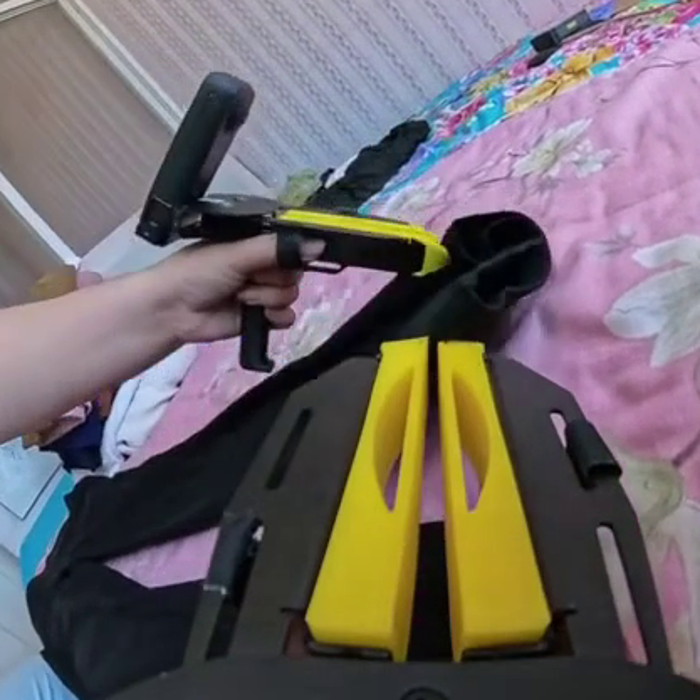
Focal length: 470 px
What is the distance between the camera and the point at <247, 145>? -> 7.7 feet
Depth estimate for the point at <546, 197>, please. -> 1.2 feet
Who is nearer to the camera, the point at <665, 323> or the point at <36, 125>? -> the point at <665, 323>
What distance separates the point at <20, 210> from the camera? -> 5.7 feet
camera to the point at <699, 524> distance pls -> 0.4 feet
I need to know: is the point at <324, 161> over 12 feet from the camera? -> no
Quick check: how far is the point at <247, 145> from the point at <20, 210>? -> 3.8 feet
